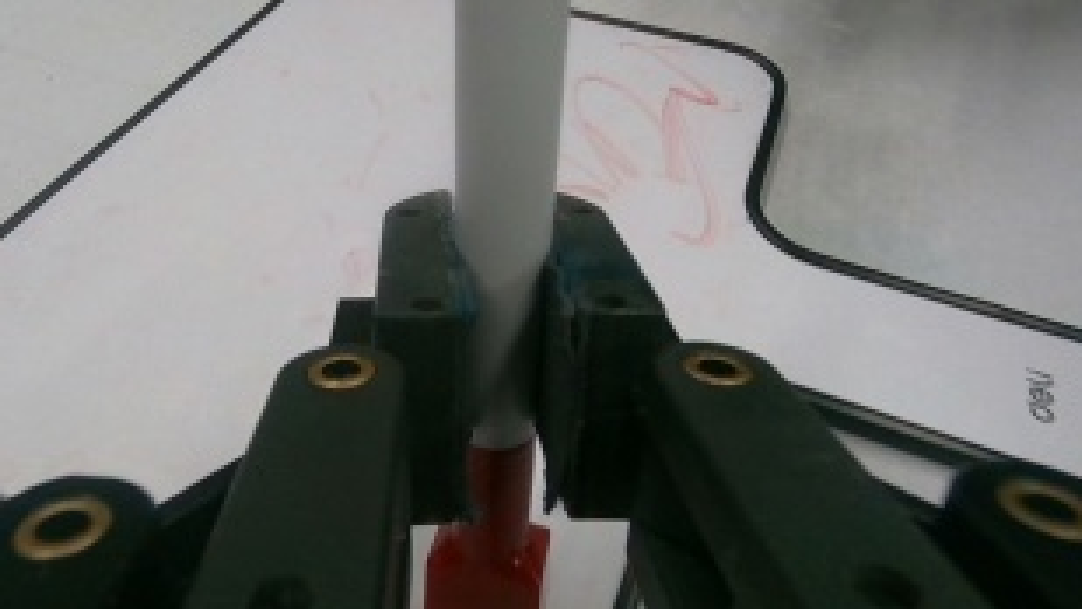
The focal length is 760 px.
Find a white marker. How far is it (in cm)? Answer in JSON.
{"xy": [502, 117], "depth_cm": 8.1}
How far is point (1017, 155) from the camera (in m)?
0.204
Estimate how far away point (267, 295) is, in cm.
16.6
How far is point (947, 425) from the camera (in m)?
0.144
